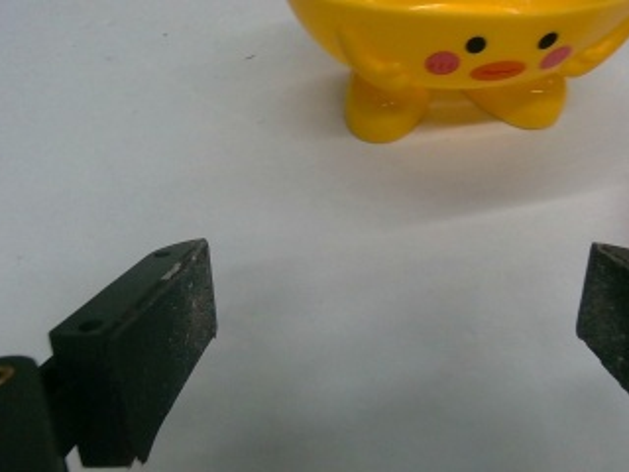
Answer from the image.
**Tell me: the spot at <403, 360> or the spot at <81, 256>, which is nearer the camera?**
That's the spot at <403, 360>.

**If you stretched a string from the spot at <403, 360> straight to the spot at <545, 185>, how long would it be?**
Somewhere around 8.4 cm.

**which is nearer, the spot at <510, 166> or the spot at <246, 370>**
It looks like the spot at <246, 370> is nearer.

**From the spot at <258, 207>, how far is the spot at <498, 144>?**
roughly 9.4 cm

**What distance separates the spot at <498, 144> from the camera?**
The camera is 15.8 cm from the spot at <498, 144>.

